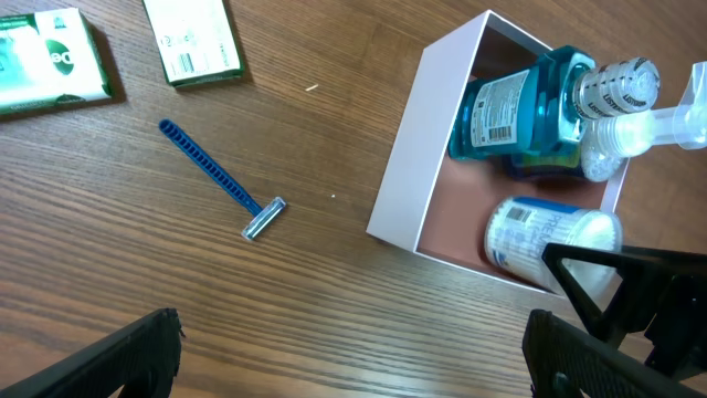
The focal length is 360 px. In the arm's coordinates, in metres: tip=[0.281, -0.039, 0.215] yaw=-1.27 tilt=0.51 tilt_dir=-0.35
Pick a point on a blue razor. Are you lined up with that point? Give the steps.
Blue razor: at (263, 215)
Where the gripper would land: (268, 225)
Offset right in the image ≈ -0.004 m
Offset up in the image ≈ 0.010 m
Image right, in the arm's axes = (cos(yaw), sin(yaw)) = (cos(-1.27), sin(-1.27)) = (0.296, -0.955)
Image up, in the arm's axes = (-sin(yaw), cos(yaw)) = (0.955, 0.296)
Move = offset right * image right + offset up * image up = -0.004 * (0.296, -0.955) + 0.010 * (0.955, 0.296) = (0.008, 0.007) m
Goal = tip + move = (0.281, -0.039) + (0.008, 0.007) = (0.289, -0.032) m
Length of the move = sqrt(0.008^2 + 0.007^2) = 0.011 m
Lined up (within 0.02 m)? 0.011 < 0.02, so yes
